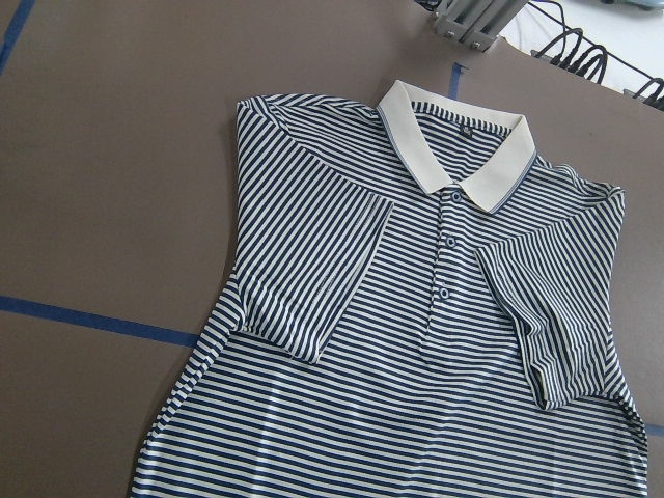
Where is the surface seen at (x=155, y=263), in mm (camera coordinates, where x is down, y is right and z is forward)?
(9, -138, 376)

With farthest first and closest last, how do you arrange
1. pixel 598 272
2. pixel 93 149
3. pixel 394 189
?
pixel 598 272, pixel 394 189, pixel 93 149

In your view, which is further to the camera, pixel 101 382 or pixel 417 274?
pixel 417 274

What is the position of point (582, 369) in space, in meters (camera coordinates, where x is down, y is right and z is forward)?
(0.115, 0.243, 0.469)

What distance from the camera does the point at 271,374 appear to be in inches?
14.87

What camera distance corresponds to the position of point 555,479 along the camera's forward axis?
42.4 cm

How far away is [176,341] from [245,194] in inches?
5.23

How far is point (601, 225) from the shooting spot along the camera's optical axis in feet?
1.727

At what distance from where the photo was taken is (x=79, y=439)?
0.328 meters

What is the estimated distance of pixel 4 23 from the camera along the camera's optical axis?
0.389 metres

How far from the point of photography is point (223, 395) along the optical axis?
36.5 centimetres

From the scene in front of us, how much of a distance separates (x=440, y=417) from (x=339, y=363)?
9.8 cm

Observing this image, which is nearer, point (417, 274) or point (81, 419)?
point (81, 419)

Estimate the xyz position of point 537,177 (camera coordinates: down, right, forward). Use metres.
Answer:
(-0.080, 0.223, 0.523)

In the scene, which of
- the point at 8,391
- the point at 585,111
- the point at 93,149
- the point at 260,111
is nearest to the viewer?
the point at 8,391

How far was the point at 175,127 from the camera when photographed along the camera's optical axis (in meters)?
0.411

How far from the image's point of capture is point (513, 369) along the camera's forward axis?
44.3 cm

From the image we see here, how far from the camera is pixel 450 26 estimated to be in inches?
20.55

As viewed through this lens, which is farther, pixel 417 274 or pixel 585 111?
pixel 585 111

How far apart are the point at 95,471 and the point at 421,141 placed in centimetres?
39.0

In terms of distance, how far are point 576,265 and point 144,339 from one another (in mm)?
424

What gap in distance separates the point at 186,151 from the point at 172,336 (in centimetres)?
15.5

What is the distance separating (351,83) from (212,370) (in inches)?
12.01
